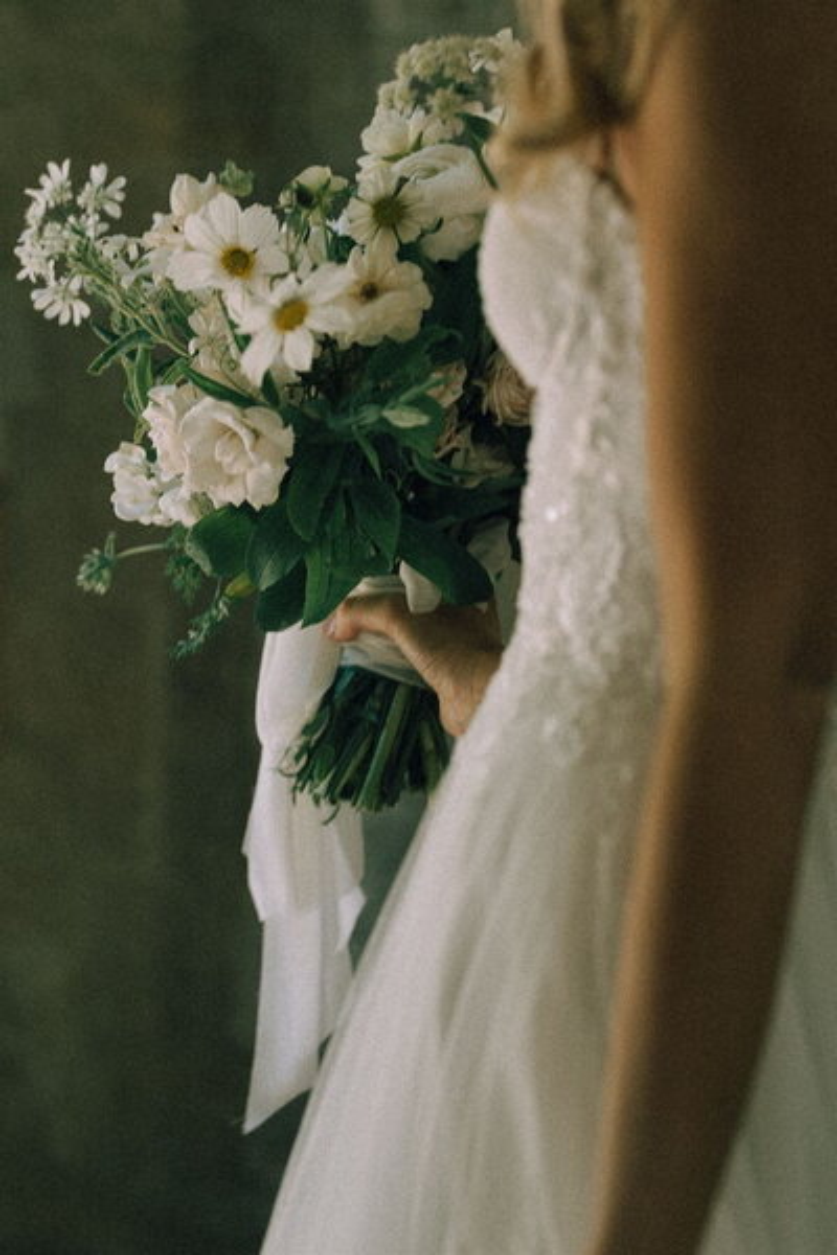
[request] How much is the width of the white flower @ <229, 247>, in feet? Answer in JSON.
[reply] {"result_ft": 0.2}
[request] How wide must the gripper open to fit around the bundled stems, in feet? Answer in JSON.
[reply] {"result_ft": 0.3}
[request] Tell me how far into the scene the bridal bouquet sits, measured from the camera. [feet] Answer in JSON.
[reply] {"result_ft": 4.2}
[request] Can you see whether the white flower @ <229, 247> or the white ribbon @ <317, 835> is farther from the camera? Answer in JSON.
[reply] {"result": "white ribbon"}
